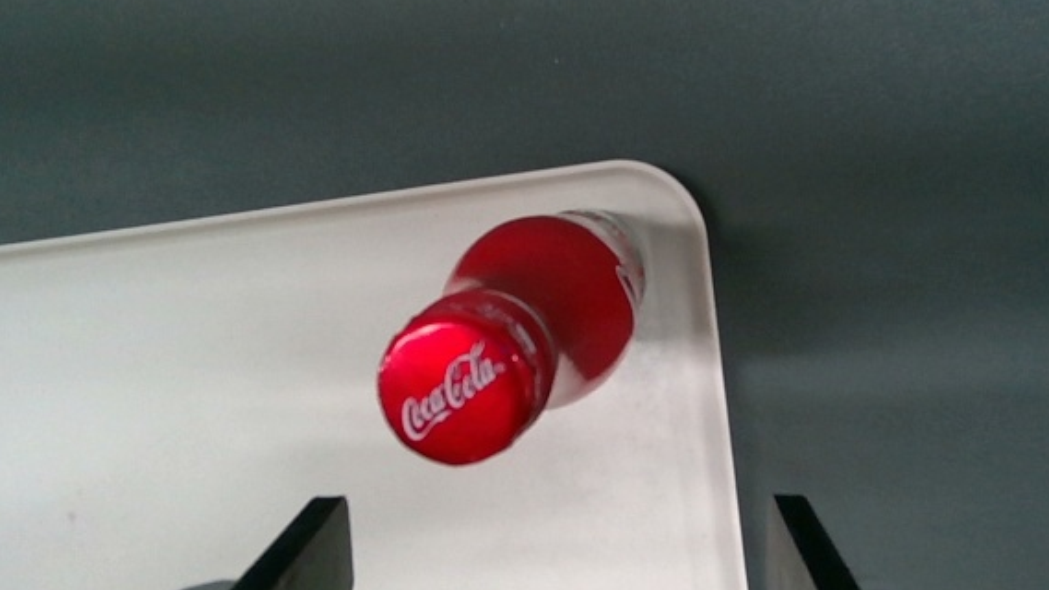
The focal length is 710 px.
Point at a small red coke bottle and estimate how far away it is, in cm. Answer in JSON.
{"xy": [528, 329], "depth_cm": 15.9}
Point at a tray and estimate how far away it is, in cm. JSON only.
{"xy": [188, 367], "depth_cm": 32.0}
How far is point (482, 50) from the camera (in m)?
0.298
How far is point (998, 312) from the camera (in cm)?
29.1
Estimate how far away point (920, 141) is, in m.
0.288
